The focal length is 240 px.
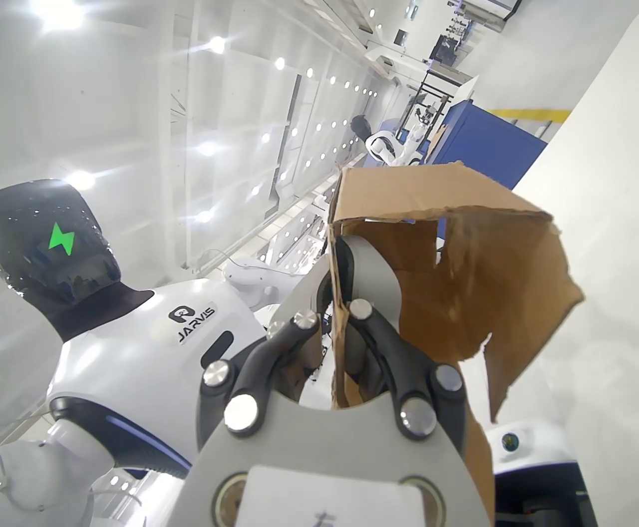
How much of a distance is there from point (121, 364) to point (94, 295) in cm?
14.8

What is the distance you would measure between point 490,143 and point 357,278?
1.331 meters

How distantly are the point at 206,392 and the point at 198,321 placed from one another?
1.187 ft

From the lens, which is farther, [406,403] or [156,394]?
[156,394]

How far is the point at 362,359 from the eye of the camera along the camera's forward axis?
87mm

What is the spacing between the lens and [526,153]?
103.0cm

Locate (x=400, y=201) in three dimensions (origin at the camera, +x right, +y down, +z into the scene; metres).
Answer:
(0.033, -0.022, 0.104)

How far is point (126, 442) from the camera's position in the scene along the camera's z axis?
28.1cm

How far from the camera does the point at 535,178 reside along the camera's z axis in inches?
20.81

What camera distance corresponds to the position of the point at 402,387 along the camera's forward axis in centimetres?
6.4

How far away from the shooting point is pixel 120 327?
0.343 metres

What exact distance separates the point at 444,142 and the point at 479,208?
1.318 m

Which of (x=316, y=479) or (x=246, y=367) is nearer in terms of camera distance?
(x=316, y=479)

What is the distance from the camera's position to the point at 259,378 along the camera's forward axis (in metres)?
0.067

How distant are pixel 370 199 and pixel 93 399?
1.343 feet

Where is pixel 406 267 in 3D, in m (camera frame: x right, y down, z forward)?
(0.060, 0.010, 0.180)

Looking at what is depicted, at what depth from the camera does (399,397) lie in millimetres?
62

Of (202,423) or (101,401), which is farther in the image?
(101,401)

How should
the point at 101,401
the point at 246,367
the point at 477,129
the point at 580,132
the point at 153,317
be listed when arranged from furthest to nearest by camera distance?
the point at 477,129, the point at 580,132, the point at 153,317, the point at 101,401, the point at 246,367

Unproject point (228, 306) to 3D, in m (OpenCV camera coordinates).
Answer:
(-0.175, 0.096, 0.429)

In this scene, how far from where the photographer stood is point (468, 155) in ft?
3.771

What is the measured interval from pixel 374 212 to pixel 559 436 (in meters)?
0.368

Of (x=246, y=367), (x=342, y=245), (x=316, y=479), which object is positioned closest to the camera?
(x=316, y=479)
